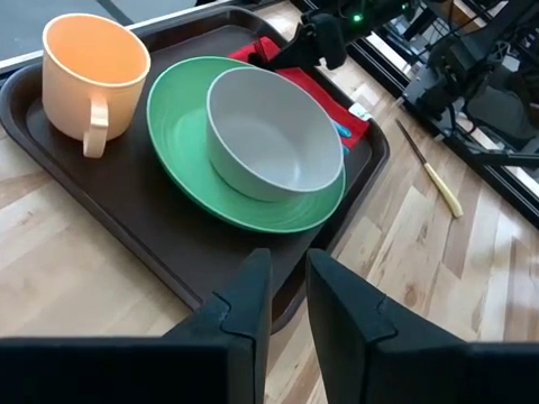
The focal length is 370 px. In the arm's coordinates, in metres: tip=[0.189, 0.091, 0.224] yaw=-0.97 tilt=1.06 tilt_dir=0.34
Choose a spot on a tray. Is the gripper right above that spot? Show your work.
Tray: at (66, 168)
Spot straight below the gripper: (144, 399)
Gap right in the picture: about -0.111 m
Gap up in the picture: about 0.181 m
Picture right, in the arm's axes = (cos(yaw), sin(yaw)) = (cos(-0.97), sin(-0.97)) = (0.565, -0.825)
Picture up, in the arm's axes = (-sin(yaw), cos(yaw)) = (0.825, 0.565)
Move = gap right * picture right + gap up * picture up = -0.111 * (0.565, -0.825) + 0.181 * (0.825, 0.565) = (0.087, 0.194) m
Target = tip + move = (0.189, 0.091) + (0.087, 0.194) = (0.276, 0.285) m
Distance to move = sqrt(0.087^2 + 0.194^2) = 0.213 m
Lined up (within 0.02 m)? 0.213 >= 0.02, so no
